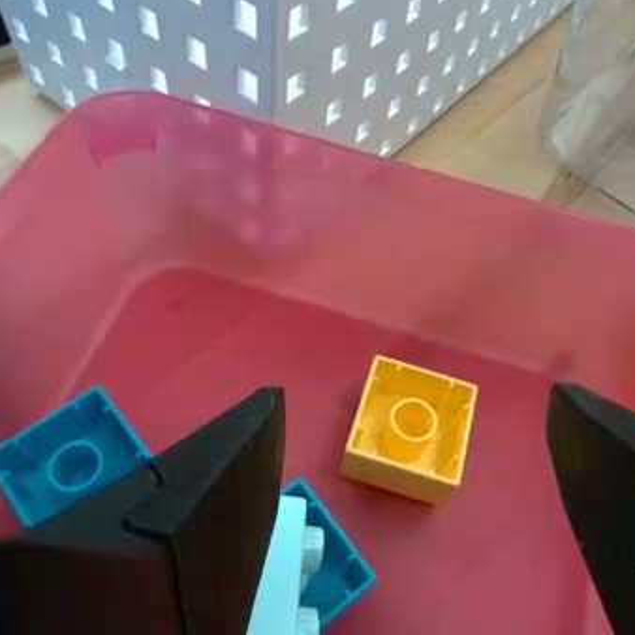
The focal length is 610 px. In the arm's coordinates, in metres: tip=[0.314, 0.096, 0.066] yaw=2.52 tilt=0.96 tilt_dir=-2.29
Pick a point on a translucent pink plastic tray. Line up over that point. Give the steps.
Translucent pink plastic tray: pixel (585, 316)
Going straight down, the gripper lands at: (363, 528)
Gap right in the picture ≈ 0.067 m
Gap up in the picture ≈ 0.059 m
Picture right, in the arm's axes = (cos(yaw), sin(yaw)) = (cos(2.52), sin(2.52)) = (-0.813, 0.582)
Picture up, in the arm's axes = (-sin(yaw), cos(yaw)) = (-0.582, -0.813)
Move = gap right × picture right + gap up × picture up = 0.067 × (-0.813, 0.582) + 0.059 × (-0.582, -0.813) = (-0.089, -0.009) m
New position = tip + move = (0.314, 0.096) + (-0.089, -0.009) = (0.225, 0.087) m
Length of the move = √((-0.089)² + (-0.009)²) = 0.089 m
Already lined up (within 0.02 m)? 0.089 ≥ 0.02, so no
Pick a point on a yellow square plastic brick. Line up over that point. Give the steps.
Yellow square plastic brick: pixel (410, 425)
Going straight down, the gripper lands at: (363, 528)
Gap right in the picture ≈ 0.010 m
Gap up in the picture ≈ 0.023 m
Picture right, in the arm's axes = (cos(yaw), sin(yaw)) = (cos(2.52), sin(2.52)) = (-0.813, 0.582)
Picture up, in the arm's axes = (-sin(yaw), cos(yaw)) = (-0.582, -0.813)
Move = gap right × picture right + gap up × picture up = 0.010 × (-0.813, 0.582) + 0.023 × (-0.582, -0.813) = (-0.022, -0.013) m
New position = tip + move = (0.314, 0.096) + (-0.022, -0.013) = (0.292, 0.083) m
Length of the move = √((-0.022)² + (-0.013)²) = 0.026 m
Already lined up (within 0.02 m)? 0.026 ≥ 0.02, so no
